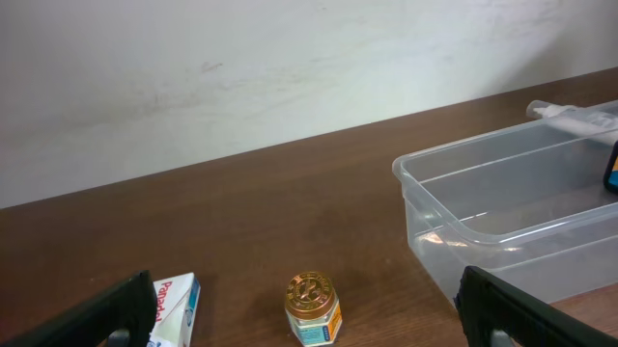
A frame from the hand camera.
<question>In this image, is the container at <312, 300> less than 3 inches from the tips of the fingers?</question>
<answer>No</answer>
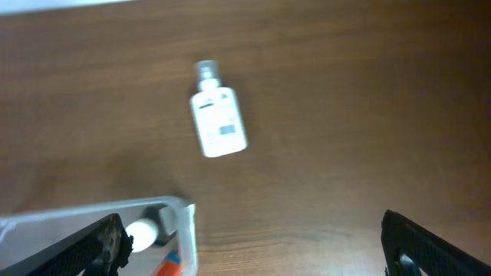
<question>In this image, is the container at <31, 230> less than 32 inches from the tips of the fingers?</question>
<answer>Yes</answer>
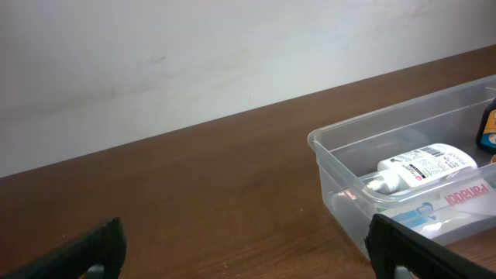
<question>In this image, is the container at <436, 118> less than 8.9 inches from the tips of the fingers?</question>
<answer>No</answer>
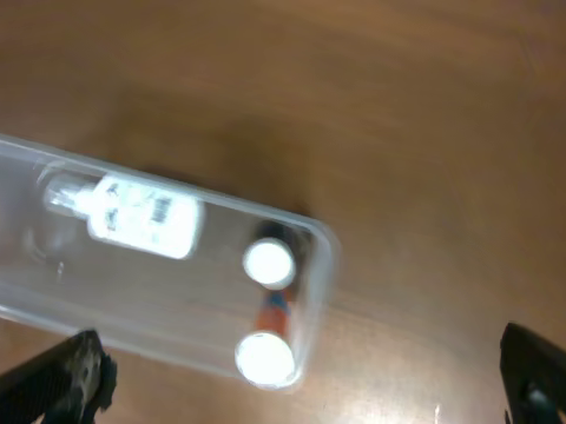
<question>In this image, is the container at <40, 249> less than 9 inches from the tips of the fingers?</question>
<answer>No</answer>
